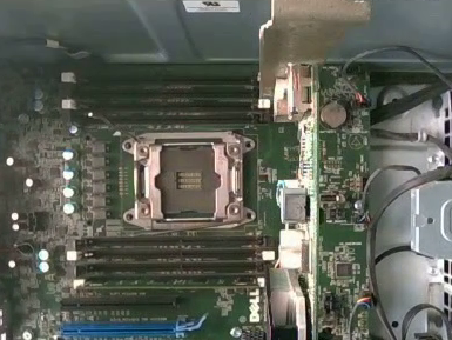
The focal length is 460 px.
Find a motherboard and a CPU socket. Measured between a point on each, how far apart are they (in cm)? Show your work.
Motherboard: at (156, 187), depth ≈ 36.0 cm
CPU socket: at (188, 172), depth ≈ 36.2 cm
Difference across the image ≈ 2.7 cm
Depth difference = 36.2 - 36.0 = 0.2 cm
Total distance = sqrt(difference across the image^2 + depth difference^2) = sqrt(2.7^2 + 0.2^2) = 2.7 cm
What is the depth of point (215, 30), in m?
0.290
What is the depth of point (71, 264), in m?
0.363
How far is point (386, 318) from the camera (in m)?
0.356
